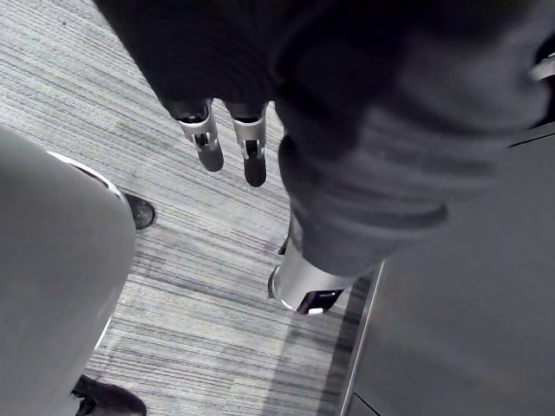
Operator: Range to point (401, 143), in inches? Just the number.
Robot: 2.4
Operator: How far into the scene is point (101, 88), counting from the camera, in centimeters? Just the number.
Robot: 51.1
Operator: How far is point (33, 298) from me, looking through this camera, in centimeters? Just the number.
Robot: 13.3
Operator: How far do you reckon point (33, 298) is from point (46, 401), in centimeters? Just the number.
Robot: 7.4
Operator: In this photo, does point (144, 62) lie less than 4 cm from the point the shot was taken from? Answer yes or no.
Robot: no
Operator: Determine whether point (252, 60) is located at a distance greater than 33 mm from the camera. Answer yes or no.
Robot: yes
